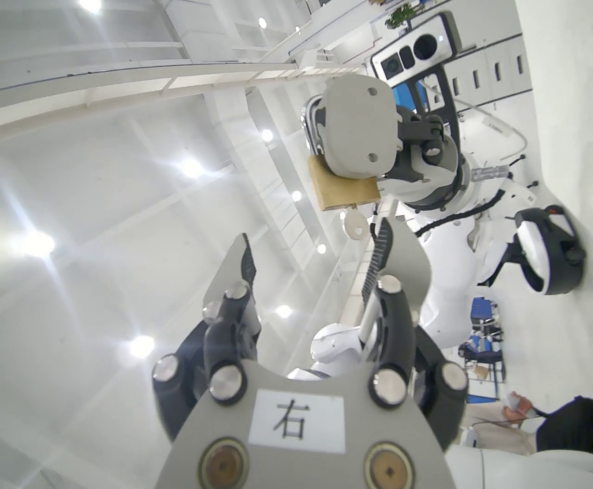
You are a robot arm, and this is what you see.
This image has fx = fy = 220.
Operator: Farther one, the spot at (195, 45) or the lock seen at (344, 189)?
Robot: the spot at (195, 45)
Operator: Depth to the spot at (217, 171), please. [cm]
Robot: approx. 355.9 centimetres
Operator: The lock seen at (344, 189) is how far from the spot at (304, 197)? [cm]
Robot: approx. 495.3 centimetres
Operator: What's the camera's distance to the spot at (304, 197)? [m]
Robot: approx. 5.043 metres
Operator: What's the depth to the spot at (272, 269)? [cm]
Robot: approx. 422.7 centimetres
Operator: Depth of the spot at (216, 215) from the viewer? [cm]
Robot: approx. 345.2 centimetres
